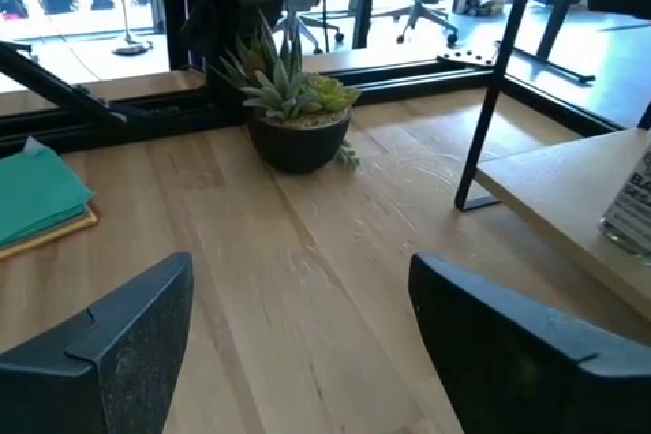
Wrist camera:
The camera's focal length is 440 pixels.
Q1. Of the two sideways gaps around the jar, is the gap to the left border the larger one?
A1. yes

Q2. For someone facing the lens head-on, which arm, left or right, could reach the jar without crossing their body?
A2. left

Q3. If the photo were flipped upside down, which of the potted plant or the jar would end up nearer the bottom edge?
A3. the potted plant

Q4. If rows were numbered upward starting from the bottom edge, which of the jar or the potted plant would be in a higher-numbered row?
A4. the potted plant

